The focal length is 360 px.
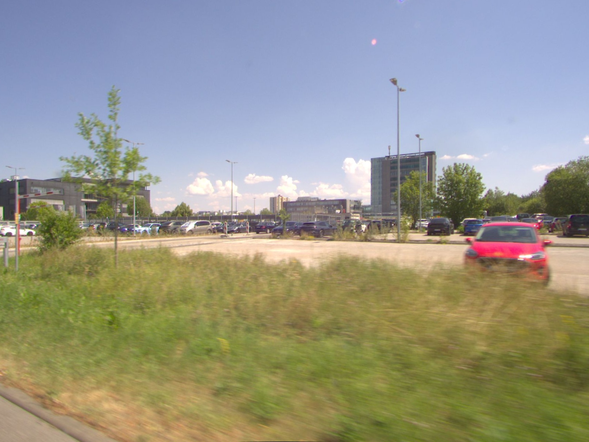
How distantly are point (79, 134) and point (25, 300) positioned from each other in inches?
158

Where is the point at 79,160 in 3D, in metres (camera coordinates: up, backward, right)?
(1.37, -8.33, -5.05)

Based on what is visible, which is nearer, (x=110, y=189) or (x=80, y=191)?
(x=80, y=191)

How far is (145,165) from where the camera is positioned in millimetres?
9857

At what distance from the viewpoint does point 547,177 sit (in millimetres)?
47680

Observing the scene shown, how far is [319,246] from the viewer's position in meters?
22.0

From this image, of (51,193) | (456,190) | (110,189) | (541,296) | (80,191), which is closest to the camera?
(541,296)

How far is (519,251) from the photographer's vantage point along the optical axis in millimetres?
8323

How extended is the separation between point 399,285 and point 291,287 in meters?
2.16

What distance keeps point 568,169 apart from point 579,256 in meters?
39.6

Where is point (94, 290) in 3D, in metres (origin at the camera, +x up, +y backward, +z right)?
(-1.34, -7.13, -4.06)

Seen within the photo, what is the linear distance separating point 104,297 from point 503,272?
785cm

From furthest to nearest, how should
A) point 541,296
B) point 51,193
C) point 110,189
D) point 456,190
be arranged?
point 456,190 → point 51,193 → point 110,189 → point 541,296

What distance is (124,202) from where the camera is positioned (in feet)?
30.6

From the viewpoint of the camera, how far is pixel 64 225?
15745mm

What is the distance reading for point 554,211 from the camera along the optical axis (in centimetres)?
4760

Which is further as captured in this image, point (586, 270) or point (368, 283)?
point (586, 270)

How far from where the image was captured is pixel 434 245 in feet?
69.6

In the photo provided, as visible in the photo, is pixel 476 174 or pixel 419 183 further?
pixel 419 183

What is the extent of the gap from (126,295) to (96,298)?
0.54 metres

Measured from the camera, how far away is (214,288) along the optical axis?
7355 millimetres

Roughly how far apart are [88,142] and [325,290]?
646 centimetres

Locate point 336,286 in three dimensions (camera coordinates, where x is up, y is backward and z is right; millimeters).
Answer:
(-1202, -6902, 795)
